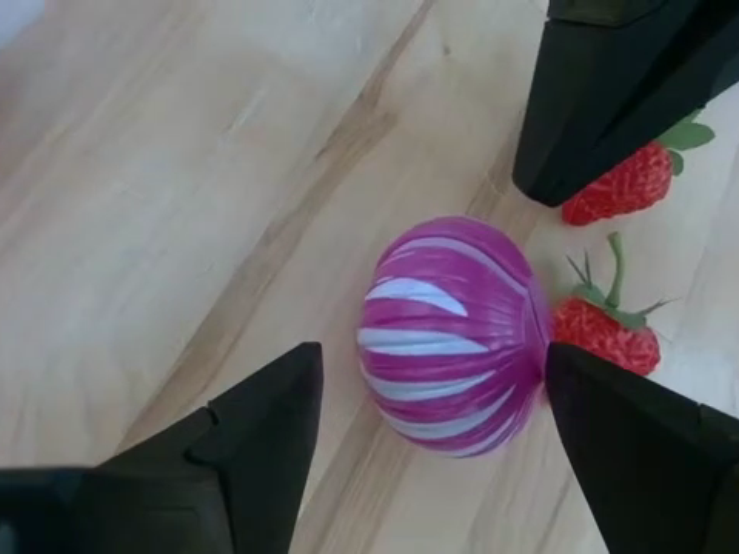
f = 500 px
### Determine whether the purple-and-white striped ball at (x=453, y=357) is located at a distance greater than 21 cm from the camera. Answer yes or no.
No.

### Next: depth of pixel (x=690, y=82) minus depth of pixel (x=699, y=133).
-6.0 cm.

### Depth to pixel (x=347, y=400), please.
13.5 cm.

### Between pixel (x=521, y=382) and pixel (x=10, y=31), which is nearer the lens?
Pixel (x=521, y=382).

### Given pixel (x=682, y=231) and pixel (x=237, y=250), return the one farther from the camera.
Pixel (x=682, y=231).

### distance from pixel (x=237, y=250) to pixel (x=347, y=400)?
4.9 cm.

